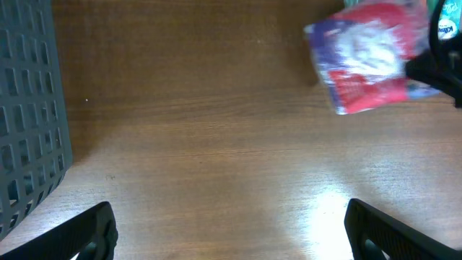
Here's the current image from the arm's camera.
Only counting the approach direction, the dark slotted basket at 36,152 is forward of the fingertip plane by 16 cm.
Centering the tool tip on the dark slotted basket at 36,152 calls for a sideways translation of 23 cm to the left.
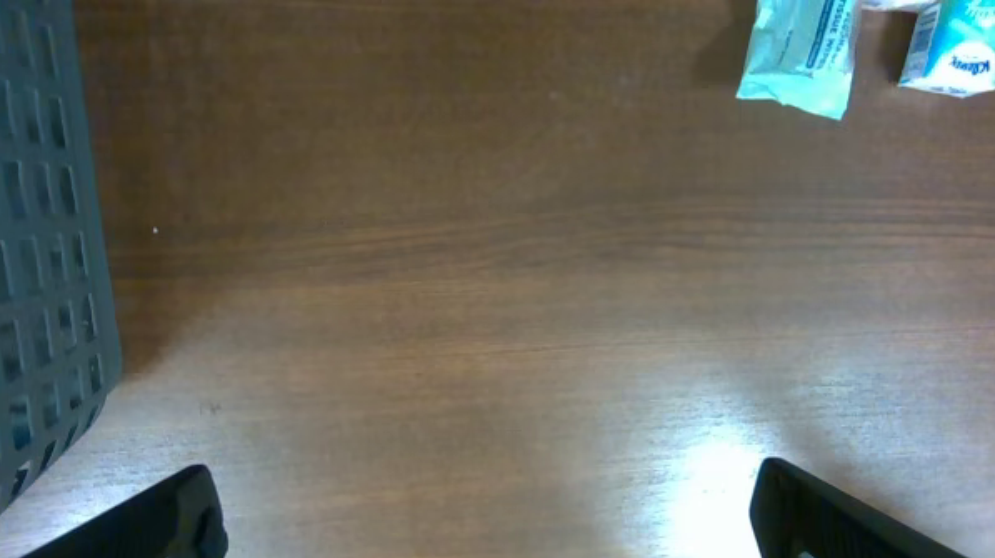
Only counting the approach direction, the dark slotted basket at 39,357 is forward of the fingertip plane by 17 cm.
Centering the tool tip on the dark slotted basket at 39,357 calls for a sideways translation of 23 cm to the left.
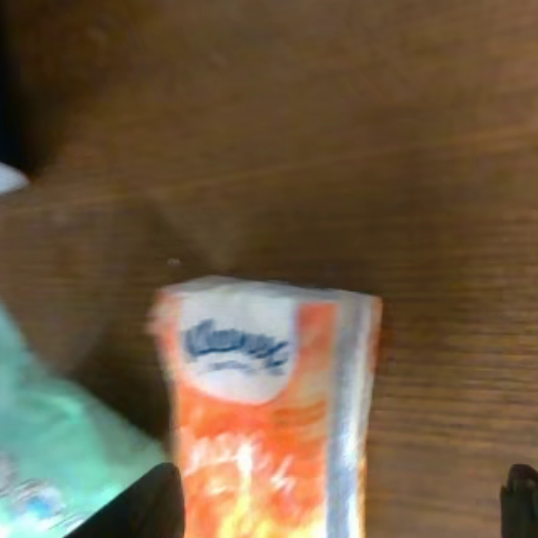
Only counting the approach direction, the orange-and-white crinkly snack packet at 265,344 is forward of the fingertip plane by 3 cm.
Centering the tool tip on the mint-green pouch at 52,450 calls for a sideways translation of 8 cm to the left.
